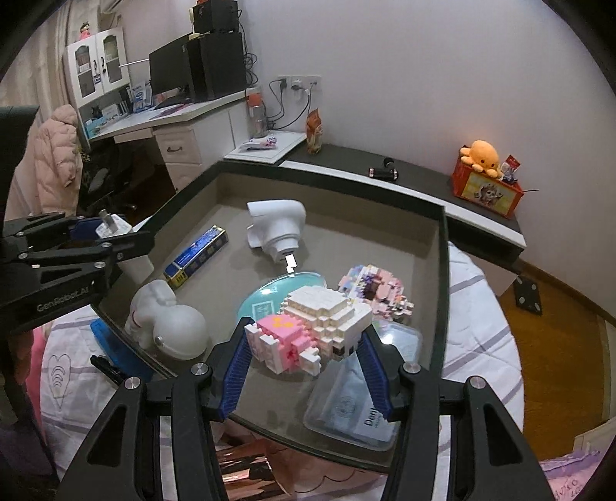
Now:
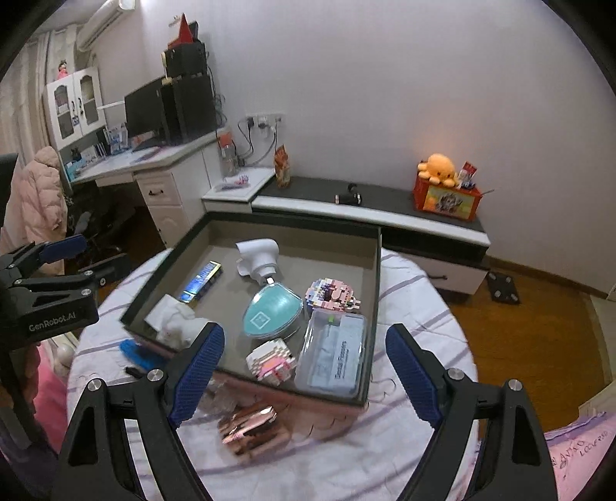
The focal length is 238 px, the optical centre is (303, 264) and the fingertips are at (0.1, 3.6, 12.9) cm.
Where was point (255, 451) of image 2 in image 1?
out of view
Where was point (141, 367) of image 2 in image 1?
[110, 358]
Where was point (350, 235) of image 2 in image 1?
[400, 208]
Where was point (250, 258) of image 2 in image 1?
[264, 224]
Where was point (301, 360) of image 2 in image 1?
[319, 387]
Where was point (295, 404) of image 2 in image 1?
[303, 450]
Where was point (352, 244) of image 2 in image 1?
[401, 221]
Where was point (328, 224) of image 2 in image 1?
[372, 190]
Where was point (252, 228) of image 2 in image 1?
[274, 186]
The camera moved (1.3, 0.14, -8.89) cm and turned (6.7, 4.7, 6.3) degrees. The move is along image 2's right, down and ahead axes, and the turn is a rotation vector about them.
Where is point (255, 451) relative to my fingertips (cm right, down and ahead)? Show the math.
Same point in image 1: out of view, so can't triangulate
Depth ≈ 15.2 cm
Right of the camera ≈ -4.0 cm
Down from the camera ≈ 15.8 cm
From the fingertips = (right, down, depth) - fingertips = (-4.0, 15.8, 15.2) - (0.1, 3.6, 12.9) = (-4.1, 12.2, 2.3) cm
Between the fingers? no
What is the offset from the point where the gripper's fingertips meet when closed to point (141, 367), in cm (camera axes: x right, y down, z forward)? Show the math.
Same point in image 1: (110, 358)
Lens distortion: too large to triangulate
Depth ≈ 21.5 cm
Right of the camera ≈ -19.2 cm
Down from the camera ≈ 12.2 cm
From the fingertips = (right, down, depth) - fingertips = (-19.2, 12.2, 21.5) - (0.1, 3.6, 12.9) = (-19.3, 8.6, 8.6) cm
Between the fingers? no
